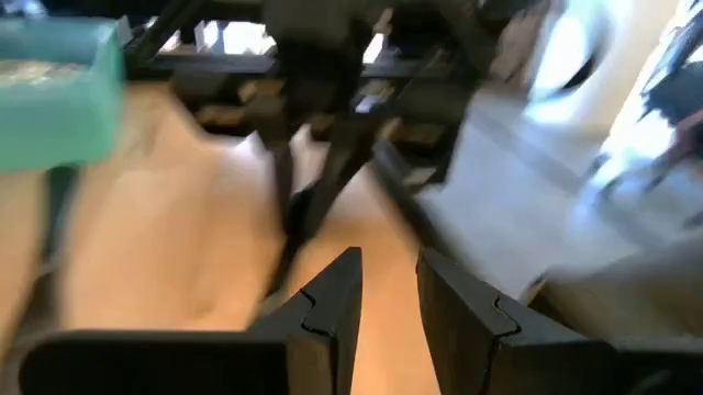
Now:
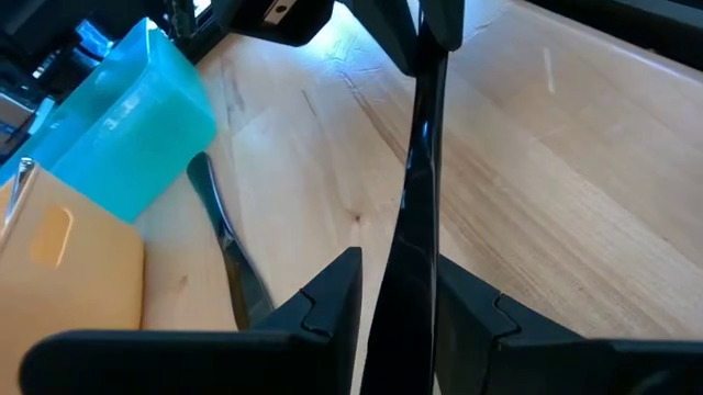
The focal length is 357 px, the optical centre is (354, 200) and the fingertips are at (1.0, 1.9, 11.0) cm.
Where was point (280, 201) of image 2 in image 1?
[133, 261]
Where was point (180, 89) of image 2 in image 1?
[100, 101]
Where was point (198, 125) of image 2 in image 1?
[94, 138]
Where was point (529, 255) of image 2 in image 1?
out of view
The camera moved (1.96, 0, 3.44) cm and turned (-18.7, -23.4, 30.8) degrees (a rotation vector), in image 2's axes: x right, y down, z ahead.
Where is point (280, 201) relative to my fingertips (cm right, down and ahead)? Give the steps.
Same point in image 1: (133, 261)
Lens distortion: small
Without the rotation = (133, 261) rotated by (18.7, 23.4, -30.8) degrees = (323, 200)
Shift in x = 323 - 280 = 43 px
Pixels from centre = 323 - 354 = -31 px
Depth = (focal length · move right - pixels from centre · move ahead) / shift = (357 · 1.96 - (-31) · 3.44) / 43 = (699.72 - (-106.64)) / 43 = 806.36 / 43 = 18.8 cm
Right of the camera = (x - centre x) · depth / focal length = (280 - 354) · 18.8 / 357 = -3.9 cm
Down from the camera = (y - centre y) · depth / focal length = (201 - 200) · 18.8 / 357 = 0.1 cm
From the fingertips = (right, down, depth) - fingertips = (-3.9, 0.1, 18.8) - (1.0, 1.9, 11.0) = (-4.9, -1.8, 7.8) cm
Between the fingers? no
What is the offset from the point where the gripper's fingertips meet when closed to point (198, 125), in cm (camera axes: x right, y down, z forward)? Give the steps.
Same point in image 1: (94, 138)
Lens distortion: small
Without the rotation = (94, 138) rotated by (18.7, 23.4, -30.8) degrees = (238, 129)
Shift in x = 238 - 198 = 40 px
Pixels from centre = 238 - 354 = -116 px
Depth = (focal length · move right - pixels from centre · move ahead) / shift = (357 · 1.96 - (-116) · 3.44) / 40 = (699.72 - (-399.04)) / 40 = 1098.76 / 40 = 27.5 cm
Right of the camera ≈ -12.2 cm
Down from the camera ≈ -5.9 cm
From the fingertips = (right, down, depth) - fingertips = (-12.2, -5.9, 27.5) - (1.0, 1.9, 11.0) = (-13.2, -7.8, 16.5) cm
Between the fingers? no
